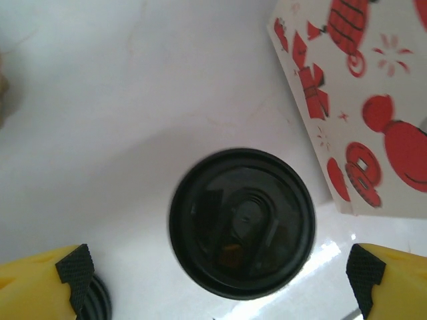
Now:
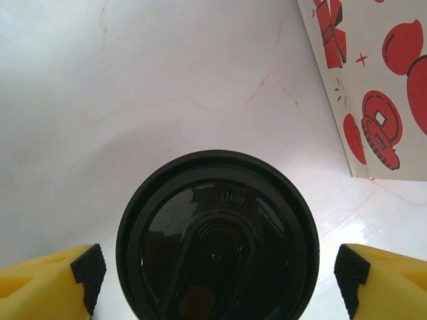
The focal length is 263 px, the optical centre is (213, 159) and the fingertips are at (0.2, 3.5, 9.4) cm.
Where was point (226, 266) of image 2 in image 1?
[254, 228]
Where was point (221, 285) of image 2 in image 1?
[250, 242]
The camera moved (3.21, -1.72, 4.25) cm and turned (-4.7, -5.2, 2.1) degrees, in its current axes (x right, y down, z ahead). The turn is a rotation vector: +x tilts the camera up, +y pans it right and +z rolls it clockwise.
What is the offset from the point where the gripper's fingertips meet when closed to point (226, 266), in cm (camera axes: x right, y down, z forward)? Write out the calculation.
Same point in image 1: (254, 228)
Lens distortion: small
Without the rotation = (254, 228) rotated by (4.7, 5.2, -2.1) degrees = (280, 204)
Shift in y = 204 − 266 = -62 px
Pixels from centre = 204 − 159 = 45 px
Depth = (focal length × move down − pixels from centre × move ahead) ÷ shift = (263 × (-1.72) − 45 × 4.25) ÷ (-62) = (-452.36 − 191.25) ÷ (-62) = -643.61 ÷ (-62) = 10.4 cm
Right of the camera = (x − centre x) × depth ÷ focal length = (226 − 213) × 10.4 ÷ 263 = 0.5 cm
Down from the camera = (y − centre y) × depth ÷ focal length = (266 − 159) × 10.4 ÷ 263 = 4.2 cm
Offset = (right, down, depth) − fingertips = (0.5, 4.2, 10.4) − (0.2, 3.5, 9.4) = (0.3, 0.7, 1.0) cm
If I closed now, would that point be between the fingertips? maybe
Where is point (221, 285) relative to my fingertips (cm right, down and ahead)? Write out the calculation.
Same point in image 1: (250, 242)
Lens distortion: small
Without the rotation = (250, 242) rotated by (4.7, 5.2, -2.1) degrees = (276, 218)
Shift in y = 218 − 285 = -67 px
Pixels from centre = 218 − 159 = 59 px
Depth = (focal length × move down − pixels from centre × move ahead) ÷ shift = (263 × (-1.72) − 59 × 4.25) ÷ (-67) = (-452.36 − 250.75) ÷ (-67) = -703.11 ÷ (-67) = 10.5 cm
Right of the camera = (x − centre x) × depth ÷ focal length = (221 − 213) × 10.5 ÷ 263 = 0.3 cm
Down from the camera = (y − centre y) × depth ÷ focal length = (285 − 159) × 10.5 ÷ 263 = 5.0 cm
Offset = (right, down, depth) − fingertips = (0.3, 5.0, 10.5) − (0.2, 3.5, 9.4) = (0.1, 1.5, 1.1) cm
If I closed now, would that point be between the fingertips? no
